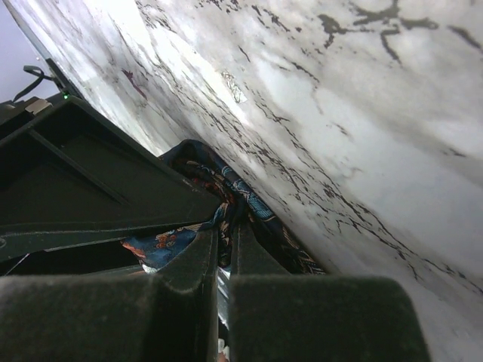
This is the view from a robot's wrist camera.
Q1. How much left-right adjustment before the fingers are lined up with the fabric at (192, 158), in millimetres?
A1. 19 left

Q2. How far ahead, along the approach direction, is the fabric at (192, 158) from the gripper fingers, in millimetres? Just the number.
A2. 23

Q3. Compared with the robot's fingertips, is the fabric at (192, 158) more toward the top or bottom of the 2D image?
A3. top

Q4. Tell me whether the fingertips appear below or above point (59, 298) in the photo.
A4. above

